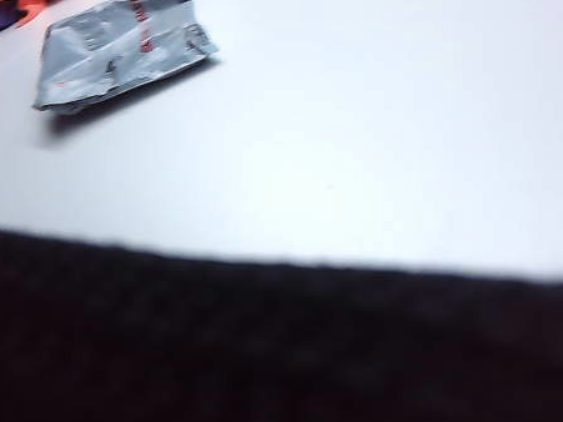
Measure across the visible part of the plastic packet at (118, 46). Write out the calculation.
Physical span ≈ 21.0 cm
Opposite edges: (40, 77), (193, 17)
Span in the image = √((193 − 40)² + (77 − 17)²) = 164 px
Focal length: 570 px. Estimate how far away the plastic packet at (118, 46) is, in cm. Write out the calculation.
Distance from the camera = focal length × physical span ÷ span in the image = 570 × 21.0 ÷ 164 = 73.0 cm
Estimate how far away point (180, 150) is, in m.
0.55
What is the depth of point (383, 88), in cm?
49.1
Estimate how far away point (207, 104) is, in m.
0.60
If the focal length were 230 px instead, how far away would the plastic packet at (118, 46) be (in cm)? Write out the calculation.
Distance from the camera = focal length × physical span ÷ span in the image = 230 × 21.0 ÷ 164 = 29.5 cm
